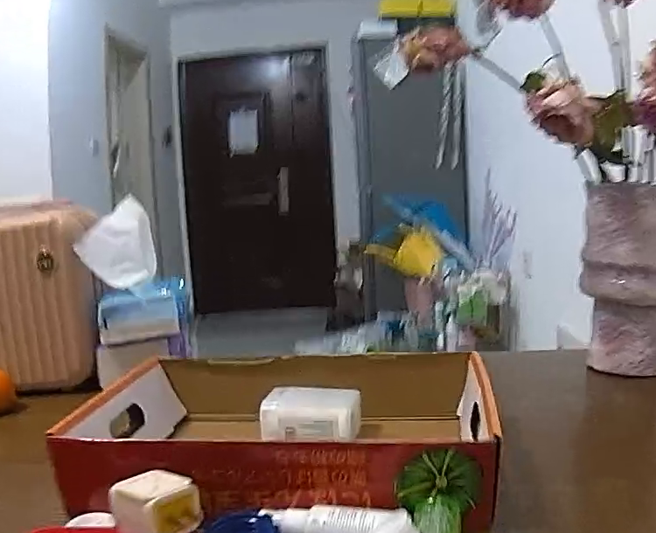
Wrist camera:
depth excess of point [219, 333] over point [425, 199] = 1.48 m
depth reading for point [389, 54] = 3.20 m
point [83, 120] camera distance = 3.26 m
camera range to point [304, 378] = 0.63 m
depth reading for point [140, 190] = 4.31 m
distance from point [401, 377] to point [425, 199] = 2.73 m
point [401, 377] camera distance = 0.62 m
